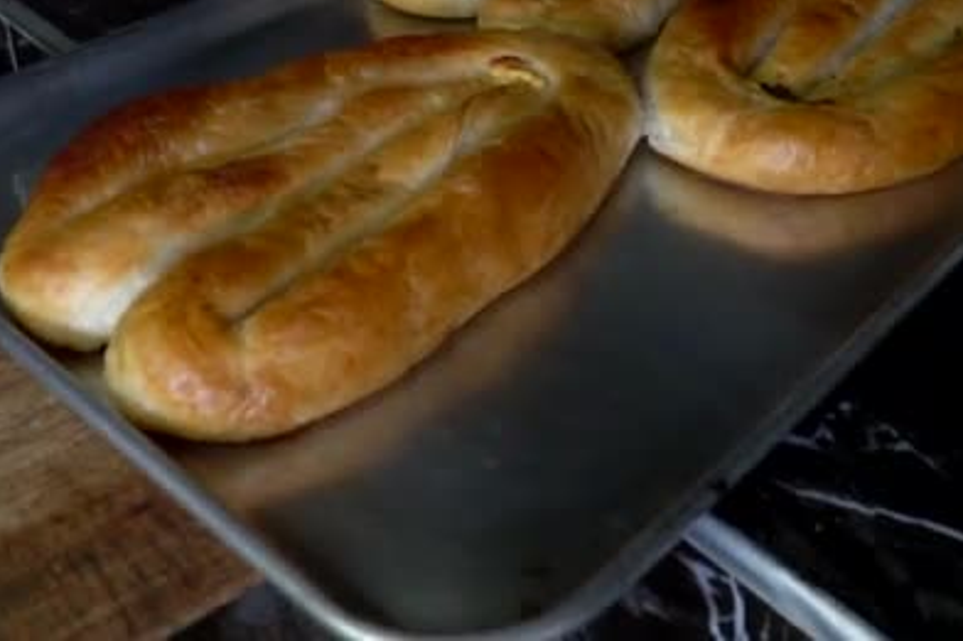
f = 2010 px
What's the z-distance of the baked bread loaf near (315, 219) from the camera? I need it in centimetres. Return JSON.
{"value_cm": 77.0}
